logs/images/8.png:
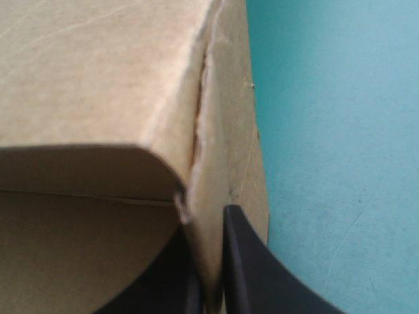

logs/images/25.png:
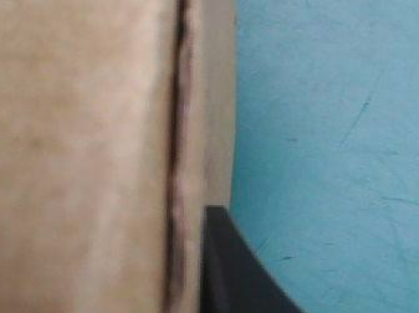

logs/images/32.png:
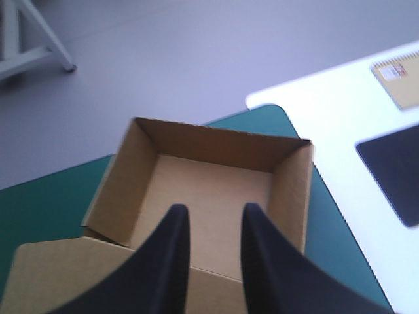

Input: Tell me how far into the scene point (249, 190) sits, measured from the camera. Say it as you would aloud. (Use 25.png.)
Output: twelve inches
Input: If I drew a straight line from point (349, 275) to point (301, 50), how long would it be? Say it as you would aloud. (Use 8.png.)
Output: nine inches
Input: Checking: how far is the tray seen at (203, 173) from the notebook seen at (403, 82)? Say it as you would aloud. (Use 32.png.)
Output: sixteen inches
